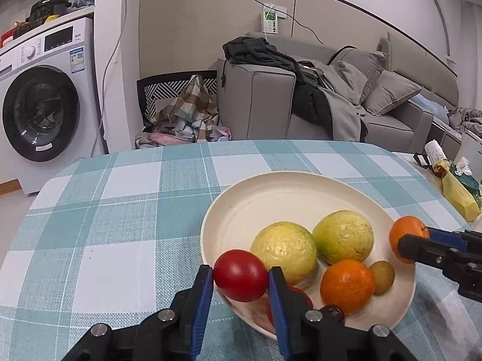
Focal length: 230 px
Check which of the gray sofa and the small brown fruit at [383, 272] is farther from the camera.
Looks like the gray sofa.

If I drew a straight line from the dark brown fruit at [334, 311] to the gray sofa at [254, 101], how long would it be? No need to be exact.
roughly 820 millimetres

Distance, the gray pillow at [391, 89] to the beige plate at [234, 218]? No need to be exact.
About 1482 millimetres, straight-line.

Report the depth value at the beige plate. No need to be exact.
Roughly 216 millimetres from the viewpoint.

